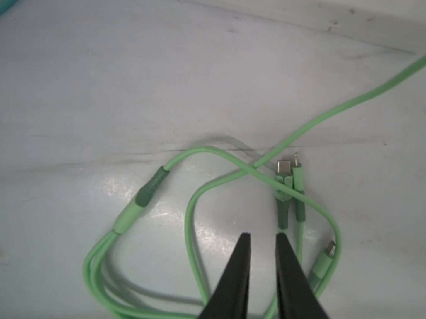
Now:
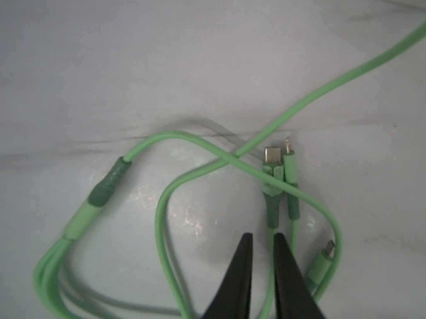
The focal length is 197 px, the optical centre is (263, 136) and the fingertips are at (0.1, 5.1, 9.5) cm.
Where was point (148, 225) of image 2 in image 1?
[179, 224]
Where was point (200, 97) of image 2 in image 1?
[225, 118]
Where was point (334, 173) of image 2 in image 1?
[335, 183]
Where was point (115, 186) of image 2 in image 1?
[155, 190]
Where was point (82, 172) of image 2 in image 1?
[126, 178]
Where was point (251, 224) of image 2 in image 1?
[264, 225]
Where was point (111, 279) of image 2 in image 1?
[144, 271]
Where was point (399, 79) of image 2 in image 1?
[391, 106]
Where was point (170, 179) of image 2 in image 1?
[198, 186]
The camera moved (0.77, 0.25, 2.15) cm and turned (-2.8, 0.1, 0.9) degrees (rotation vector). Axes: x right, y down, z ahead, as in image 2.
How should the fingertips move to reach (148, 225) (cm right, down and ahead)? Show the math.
Same point in image 1: (179, 224)
Lens distortion: small
Corrected for the turn = (179, 224) rotated by (2.8, -0.1, -0.9) degrees = (182, 214)
Shift in x = 182 - 148 = 34 px
Pixels from centre = 182 - 263 = -81 px
Depth = (focal length · move right - pixels from centre · move ahead) / shift = (197 · 0.77 - (-81) · 2.15) / 34 = (151.69 - (-174.15)) / 34 = 325.84 / 34 = 9.6 cm
Right of the camera ≈ -5.6 cm
Down from the camera ≈ 4.1 cm
From the fingertips = (right, down, depth) - fingertips = (-5.6, 4.1, 9.6) - (0.1, 5.1, 9.5) = (-5.7, -1.0, 0.1) cm
Between the fingers? no
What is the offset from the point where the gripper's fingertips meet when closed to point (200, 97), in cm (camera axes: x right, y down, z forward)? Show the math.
Same point in image 1: (225, 118)
Lens distortion: small
Corrected for the turn = (225, 118) rotated by (2.8, -0.1, -0.9) degrees = (224, 109)
Shift in x = 224 - 200 = 24 px
Pixels from centre = 224 - 263 = -39 px
Depth = (focal length · move right - pixels from centre · move ahead) / shift = (197 · 0.77 - (-39) · 2.15) / 24 = (151.69 - (-83.85)) / 24 = 235.54 / 24 = 9.8 cm
Right of the camera ≈ -3.1 cm
Down from the camera ≈ -1.8 cm
From the fingertips = (right, down, depth) - fingertips = (-3.1, -1.8, 9.8) - (0.1, 5.1, 9.5) = (-3.2, -6.9, 0.3) cm
Between the fingers? no
